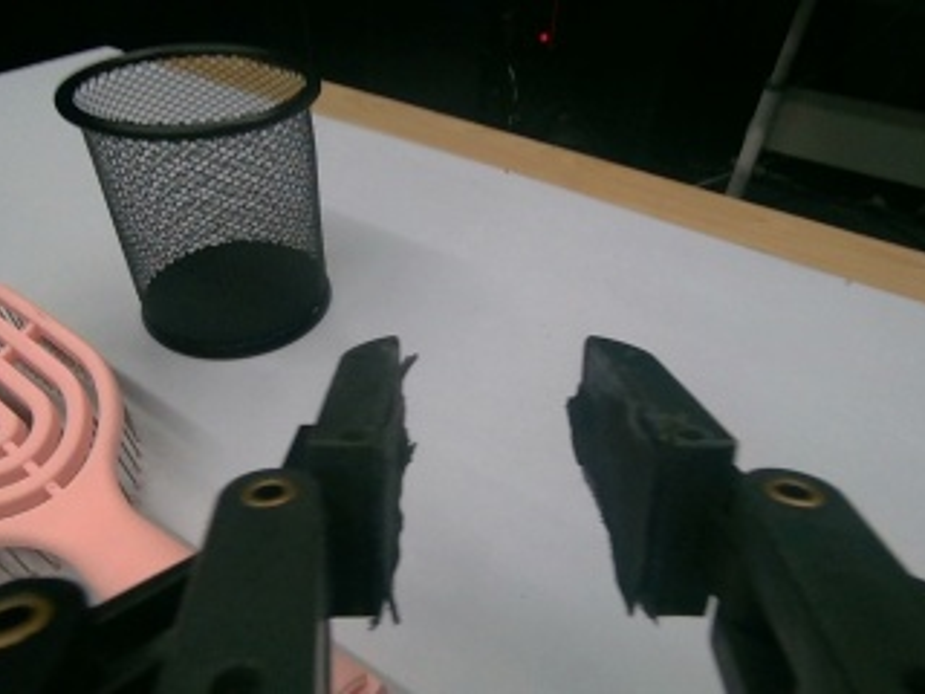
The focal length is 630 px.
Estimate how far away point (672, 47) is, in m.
1.489
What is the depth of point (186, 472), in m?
0.214
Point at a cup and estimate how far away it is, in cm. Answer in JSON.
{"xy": [198, 177], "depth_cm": 21.0}
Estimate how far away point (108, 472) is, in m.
0.180
